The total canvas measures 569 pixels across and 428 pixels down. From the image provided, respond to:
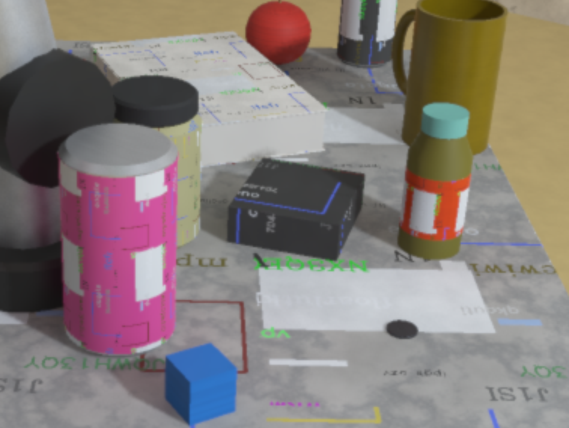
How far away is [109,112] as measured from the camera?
708 mm

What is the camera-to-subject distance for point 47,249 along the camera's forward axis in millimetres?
722

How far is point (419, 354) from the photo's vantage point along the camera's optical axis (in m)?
0.71

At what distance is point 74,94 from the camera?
683mm

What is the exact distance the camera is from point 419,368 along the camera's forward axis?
694mm

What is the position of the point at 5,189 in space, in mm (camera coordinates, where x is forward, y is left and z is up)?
(703, 166, 15)

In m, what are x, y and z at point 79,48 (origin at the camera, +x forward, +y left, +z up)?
(1.151, 0.199, 0.160)

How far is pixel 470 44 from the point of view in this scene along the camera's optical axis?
3.036 feet

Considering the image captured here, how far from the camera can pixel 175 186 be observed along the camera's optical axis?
2.162 ft

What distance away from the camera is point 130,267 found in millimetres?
654

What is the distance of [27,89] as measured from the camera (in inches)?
25.88

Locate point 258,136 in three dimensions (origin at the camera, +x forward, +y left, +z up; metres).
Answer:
(0.936, 0.021, 0.061)
